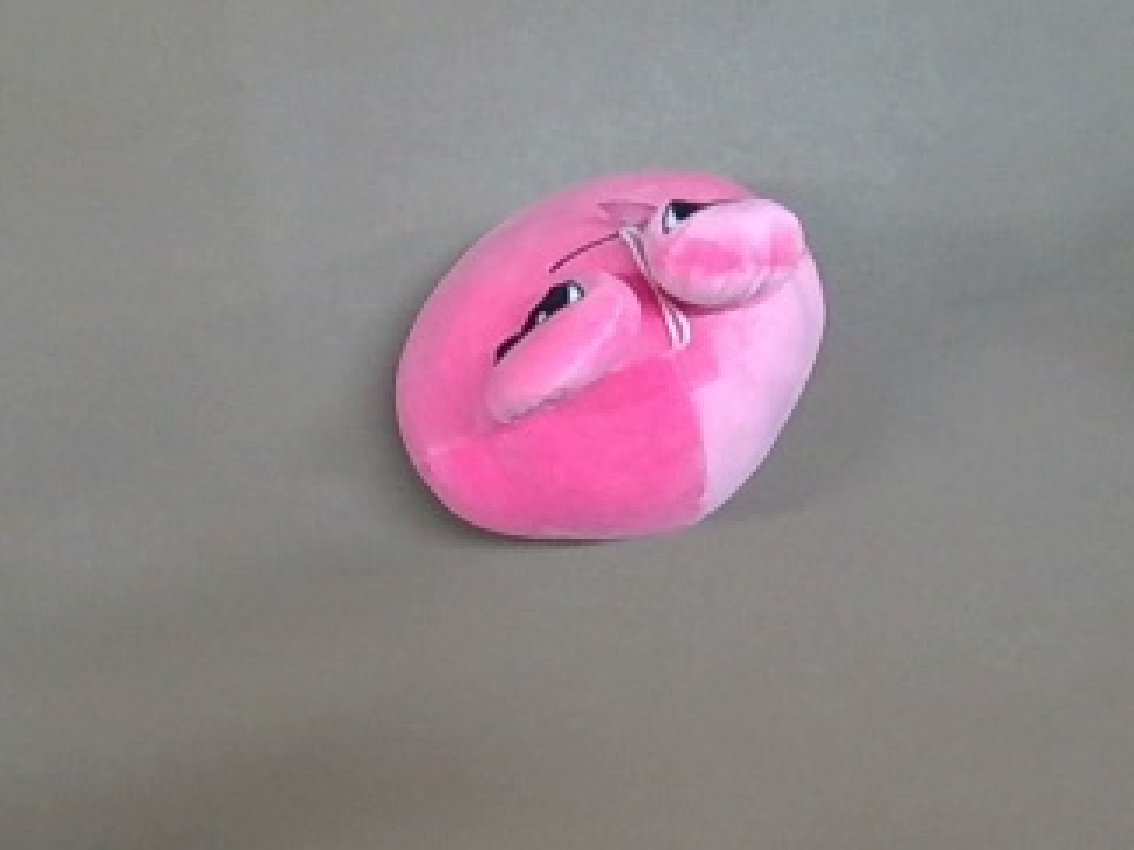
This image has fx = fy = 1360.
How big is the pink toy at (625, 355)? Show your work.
Actual size ≈ 17.3 cm
Opposite edges: (404, 355), (813, 355)
Size in pixels = 813 − 404 = 409 px
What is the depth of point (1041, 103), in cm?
64.1
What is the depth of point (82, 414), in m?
0.653
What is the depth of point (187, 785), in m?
0.686
